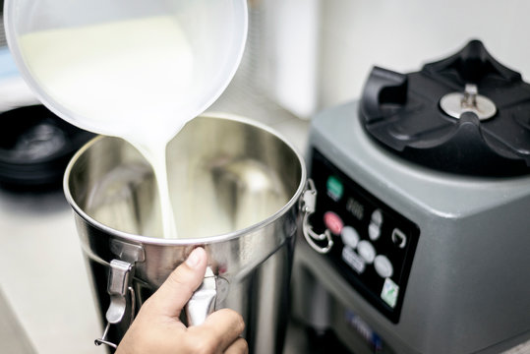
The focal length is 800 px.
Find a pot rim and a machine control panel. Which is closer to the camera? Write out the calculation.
Pot rim: pixel (189, 240), depth ≈ 57.5 cm
Machine control panel: pixel (364, 238), depth ≈ 67.7 cm
Compare the depths: 57.5 < 67.7
Answer: pot rim
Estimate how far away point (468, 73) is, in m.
0.734
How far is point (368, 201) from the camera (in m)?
0.658
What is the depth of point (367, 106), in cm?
70.1
